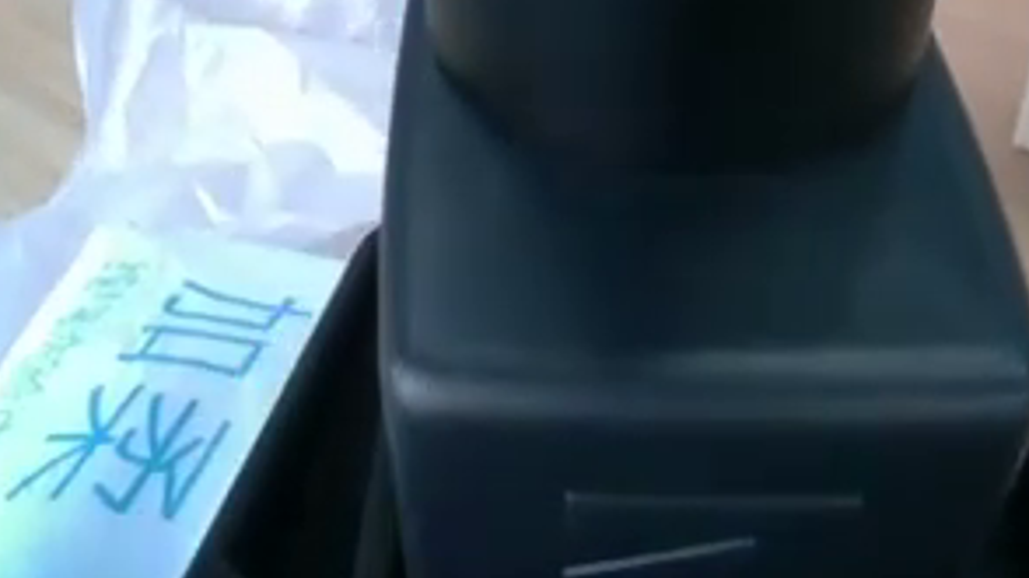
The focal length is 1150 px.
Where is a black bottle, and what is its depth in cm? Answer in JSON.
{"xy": [719, 362], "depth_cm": 6.2}
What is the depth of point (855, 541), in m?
0.068
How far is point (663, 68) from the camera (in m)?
0.066
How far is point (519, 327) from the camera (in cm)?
6.4
